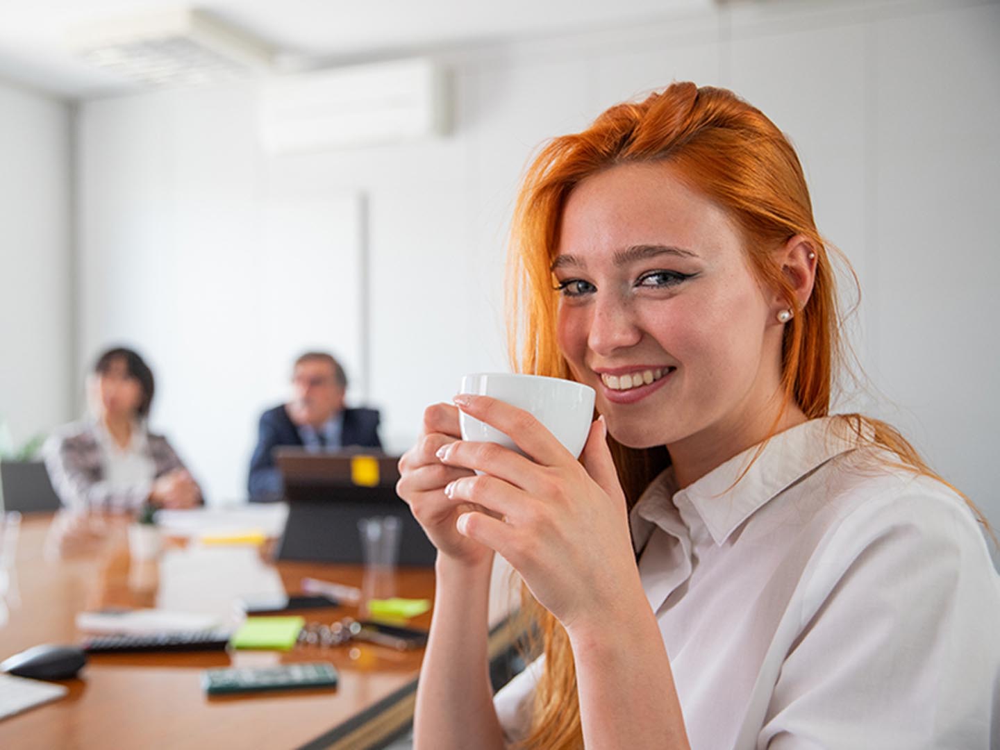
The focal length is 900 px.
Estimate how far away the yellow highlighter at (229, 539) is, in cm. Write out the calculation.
Opposite edges: (199, 539), (267, 539)
True size: about 19.0 cm
Apparent size = 267 - 199 = 68 px
Depth = focal length * true size / apparent size = 900 * 19.0 / 68 = 251.5 cm
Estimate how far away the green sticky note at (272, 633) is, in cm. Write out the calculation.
Opposite edges: (232, 633), (300, 633)
True size: about 11.4 cm
Apparent size = 300 - 232 = 68 px
Depth = focal length * true size / apparent size = 900 * 11.4 / 68 = 150.9 cm
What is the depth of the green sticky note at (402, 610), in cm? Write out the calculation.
Opposite edges: (366, 607), (430, 607)
True size: about 12.1 cm
Apparent size = 430 - 366 = 64 px
Depth = focal length * true size / apparent size = 900 * 12.1 / 64 = 170.2 cm
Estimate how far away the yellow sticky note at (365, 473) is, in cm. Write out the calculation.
Opposite edges: (365, 455), (365, 487)
True size: about 7.7 cm
Apparent size = 487 - 455 = 32 px
Depth = focal length * true size / apparent size = 900 * 7.7 / 32 = 216.6 cm
